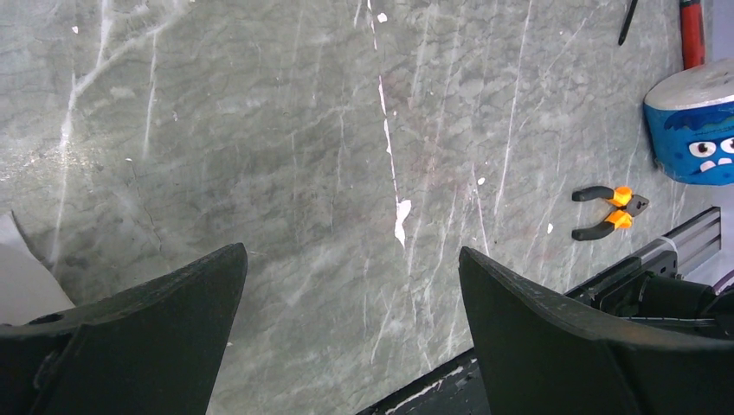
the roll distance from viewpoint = 38.6 centimeters
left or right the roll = Right
